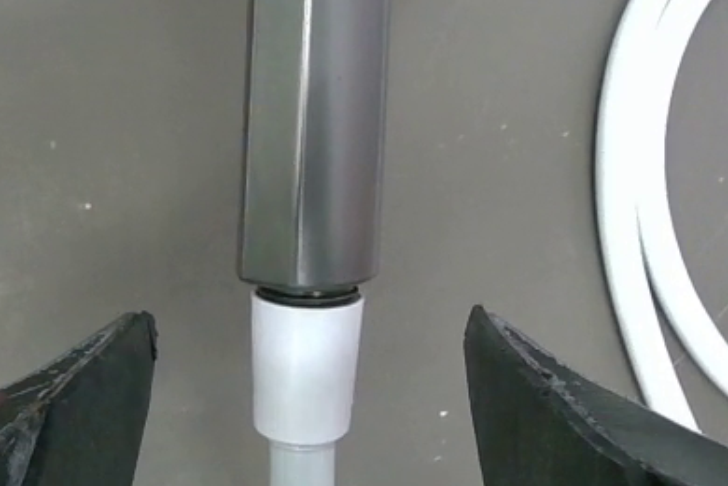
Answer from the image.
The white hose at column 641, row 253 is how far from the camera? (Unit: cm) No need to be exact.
Close to 28 centimeters.
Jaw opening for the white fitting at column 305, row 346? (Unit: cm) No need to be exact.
I'd say 2 centimeters.
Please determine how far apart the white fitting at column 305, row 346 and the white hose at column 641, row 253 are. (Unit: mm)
Somewhere around 189 millimeters.
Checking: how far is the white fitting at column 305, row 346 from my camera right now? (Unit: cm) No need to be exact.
Depth: 14 centimeters.
